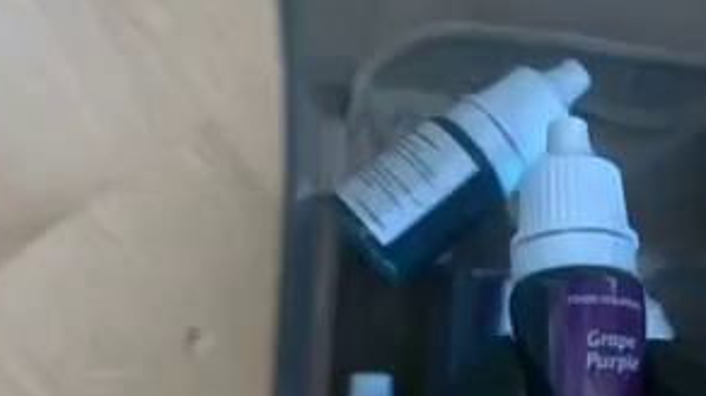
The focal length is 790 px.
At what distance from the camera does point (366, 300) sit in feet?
0.471

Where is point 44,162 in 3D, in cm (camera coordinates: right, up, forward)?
(-5.0, 0.5, 14.5)

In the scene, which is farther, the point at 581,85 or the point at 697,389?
the point at 581,85

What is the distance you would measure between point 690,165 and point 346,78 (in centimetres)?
6.8

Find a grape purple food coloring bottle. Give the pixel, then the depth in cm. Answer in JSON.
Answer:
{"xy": [581, 341], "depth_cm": 8.8}

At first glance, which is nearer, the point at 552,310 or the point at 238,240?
the point at 552,310

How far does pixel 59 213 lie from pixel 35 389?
29mm

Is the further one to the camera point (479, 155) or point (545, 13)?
point (545, 13)

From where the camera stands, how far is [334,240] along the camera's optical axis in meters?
0.145

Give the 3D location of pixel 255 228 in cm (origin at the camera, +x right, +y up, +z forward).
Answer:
(-1.6, -0.6, 14.5)

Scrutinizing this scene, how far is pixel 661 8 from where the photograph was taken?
152 mm

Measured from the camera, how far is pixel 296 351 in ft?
0.468

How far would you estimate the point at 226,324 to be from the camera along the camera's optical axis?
0.143 metres

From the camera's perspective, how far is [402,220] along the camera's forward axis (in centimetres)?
12.8

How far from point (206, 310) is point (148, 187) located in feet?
0.076

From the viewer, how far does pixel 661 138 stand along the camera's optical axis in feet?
0.487

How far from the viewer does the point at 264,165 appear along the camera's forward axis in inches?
5.75

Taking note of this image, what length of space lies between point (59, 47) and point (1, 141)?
0.018m
